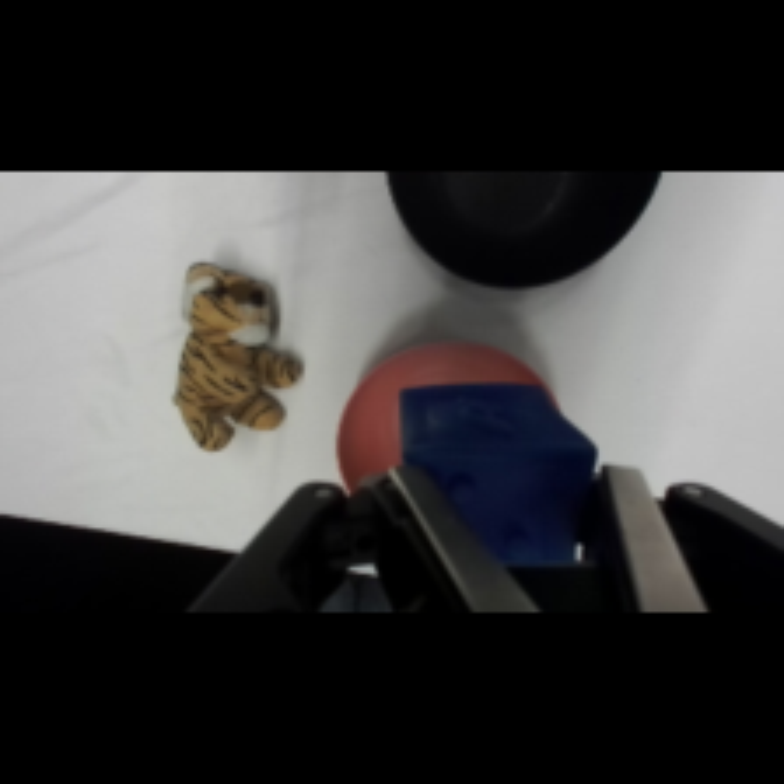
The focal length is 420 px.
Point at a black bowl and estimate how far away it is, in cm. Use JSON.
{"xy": [523, 218], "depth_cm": 33.1}
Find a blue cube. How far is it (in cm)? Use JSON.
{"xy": [491, 470], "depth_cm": 11.8}
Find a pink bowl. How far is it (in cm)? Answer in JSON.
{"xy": [383, 411], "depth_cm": 36.3}
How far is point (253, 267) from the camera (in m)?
0.350
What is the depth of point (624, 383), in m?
0.371
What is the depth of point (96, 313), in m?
0.365
